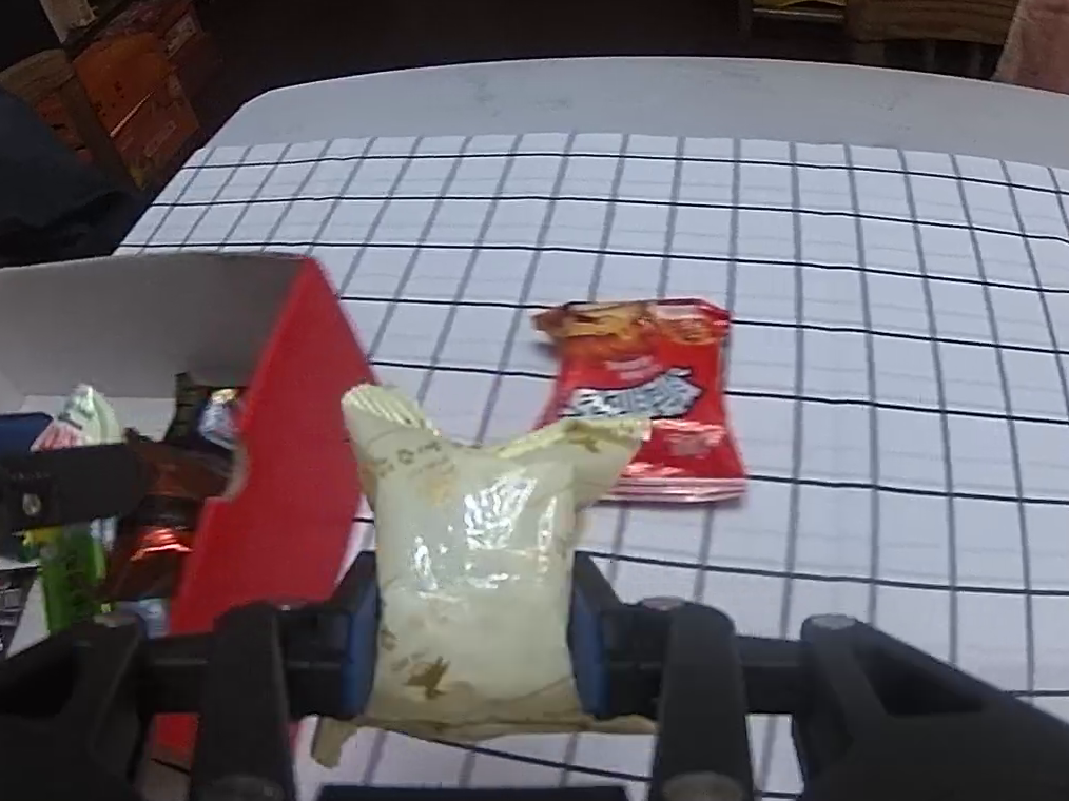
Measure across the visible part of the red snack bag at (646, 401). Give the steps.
True span ≈ 8.2 cm
Endpoints: (546, 408), (724, 397)
Span in the image = √((724 − 546)² + (408 − 397)²) = 178 px
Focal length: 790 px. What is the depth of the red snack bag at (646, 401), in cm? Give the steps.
Distance = focal length × true span / span in the image = 790 × 8.2 / 178 = 36.4 cm
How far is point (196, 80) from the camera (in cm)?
234.5
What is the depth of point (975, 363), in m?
0.355
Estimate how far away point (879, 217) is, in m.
0.431
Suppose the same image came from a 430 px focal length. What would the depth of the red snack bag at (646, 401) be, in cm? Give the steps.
Distance = focal length × true span / span in the image = 430 × 8.2 / 178 = 19.8 cm
